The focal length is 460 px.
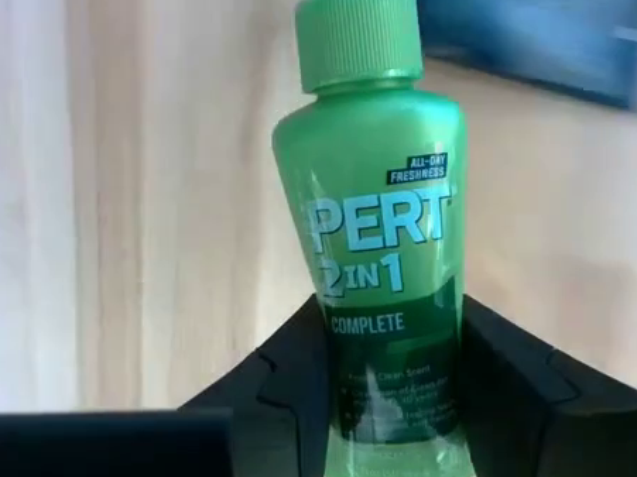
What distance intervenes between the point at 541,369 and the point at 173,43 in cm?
14.2

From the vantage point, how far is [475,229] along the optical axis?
0.491ft

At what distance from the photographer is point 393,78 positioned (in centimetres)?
7.8

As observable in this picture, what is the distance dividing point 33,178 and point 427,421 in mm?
156

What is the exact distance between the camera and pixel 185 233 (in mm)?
165

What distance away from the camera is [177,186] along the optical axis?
161mm

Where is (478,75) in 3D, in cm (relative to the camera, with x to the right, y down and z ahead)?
(4.9, -5.1, 13.9)

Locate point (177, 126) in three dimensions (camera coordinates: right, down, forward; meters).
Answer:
(-0.046, -0.037, 0.156)

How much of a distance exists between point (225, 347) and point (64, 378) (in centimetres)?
6.8

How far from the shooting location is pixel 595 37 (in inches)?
5.05

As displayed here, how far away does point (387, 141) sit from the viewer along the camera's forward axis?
0.074m

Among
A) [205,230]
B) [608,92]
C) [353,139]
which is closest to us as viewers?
[353,139]

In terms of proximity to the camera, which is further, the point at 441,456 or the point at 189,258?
the point at 189,258

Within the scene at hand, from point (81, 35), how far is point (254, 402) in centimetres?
14.5

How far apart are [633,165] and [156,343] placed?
0.581ft

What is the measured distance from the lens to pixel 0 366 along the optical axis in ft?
0.615

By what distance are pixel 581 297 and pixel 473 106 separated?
75 mm

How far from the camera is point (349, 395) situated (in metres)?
0.083

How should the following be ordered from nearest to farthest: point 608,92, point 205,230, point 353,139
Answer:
1. point 353,139
2. point 608,92
3. point 205,230

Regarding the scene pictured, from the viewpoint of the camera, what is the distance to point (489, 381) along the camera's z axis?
80 mm

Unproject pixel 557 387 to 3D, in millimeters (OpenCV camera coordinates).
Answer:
(34, 22, 63)

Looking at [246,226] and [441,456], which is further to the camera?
[246,226]
